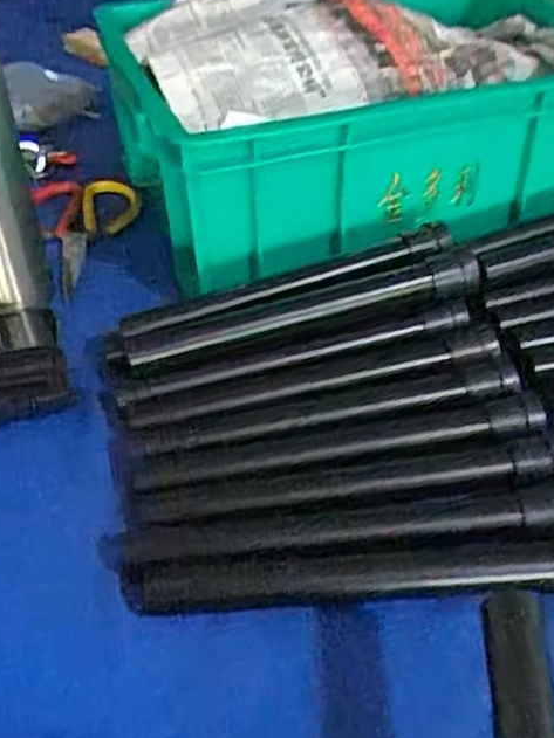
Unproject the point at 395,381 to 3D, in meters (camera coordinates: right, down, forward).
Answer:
(0.077, 0.008, 0.523)

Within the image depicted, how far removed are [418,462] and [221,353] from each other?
0.498ft

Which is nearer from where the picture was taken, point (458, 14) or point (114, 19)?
point (114, 19)

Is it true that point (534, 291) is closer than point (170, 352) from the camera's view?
No

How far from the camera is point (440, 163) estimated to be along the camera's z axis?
23.61 inches

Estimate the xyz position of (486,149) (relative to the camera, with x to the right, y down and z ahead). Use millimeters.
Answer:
(158, -166, 607)

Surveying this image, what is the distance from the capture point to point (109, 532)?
44.6cm

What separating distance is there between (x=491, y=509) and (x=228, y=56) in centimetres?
37.2

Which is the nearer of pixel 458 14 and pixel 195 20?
pixel 195 20

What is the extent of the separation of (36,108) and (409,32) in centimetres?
37.9

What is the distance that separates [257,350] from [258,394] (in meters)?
0.036

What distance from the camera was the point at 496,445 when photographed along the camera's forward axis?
1.565 feet

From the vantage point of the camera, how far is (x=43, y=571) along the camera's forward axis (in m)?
0.431

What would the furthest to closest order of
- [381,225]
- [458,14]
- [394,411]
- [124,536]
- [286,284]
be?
[458,14] → [381,225] → [286,284] → [394,411] → [124,536]

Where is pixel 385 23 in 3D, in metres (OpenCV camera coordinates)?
(0.089, -0.281, 0.660)

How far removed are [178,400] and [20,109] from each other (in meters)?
0.426

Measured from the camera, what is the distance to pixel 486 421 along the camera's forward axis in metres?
0.492

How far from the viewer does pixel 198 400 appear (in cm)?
52.0

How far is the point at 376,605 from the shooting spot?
0.410 meters

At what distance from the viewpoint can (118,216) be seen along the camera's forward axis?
0.723m

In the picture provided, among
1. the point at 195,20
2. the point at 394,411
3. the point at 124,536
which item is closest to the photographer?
the point at 124,536

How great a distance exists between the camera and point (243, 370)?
0.536 m

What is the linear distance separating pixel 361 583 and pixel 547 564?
96 mm
